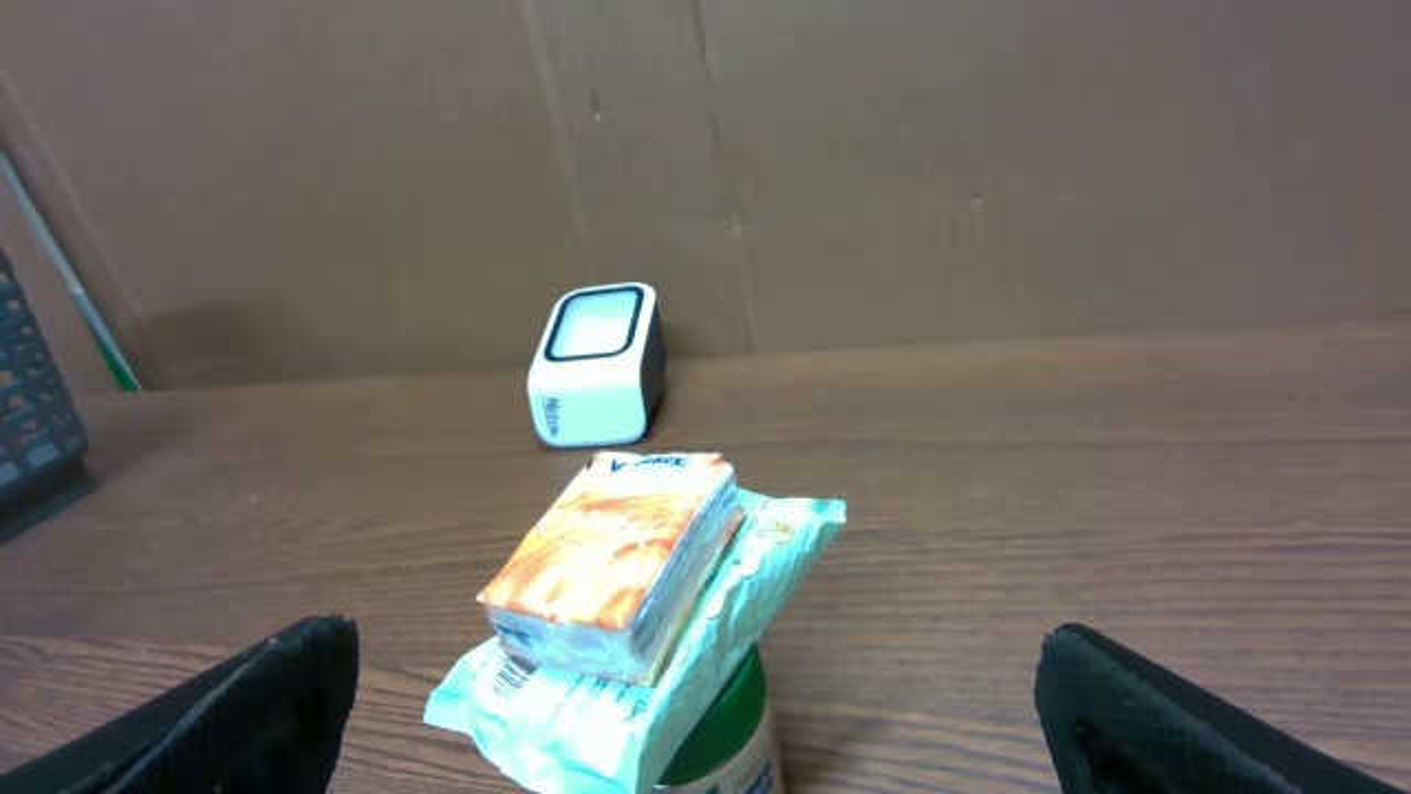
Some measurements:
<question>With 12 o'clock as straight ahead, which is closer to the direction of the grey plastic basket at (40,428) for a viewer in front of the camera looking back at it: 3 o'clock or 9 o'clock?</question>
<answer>3 o'clock</answer>
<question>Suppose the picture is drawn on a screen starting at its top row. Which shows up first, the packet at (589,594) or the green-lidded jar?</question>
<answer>the packet</answer>
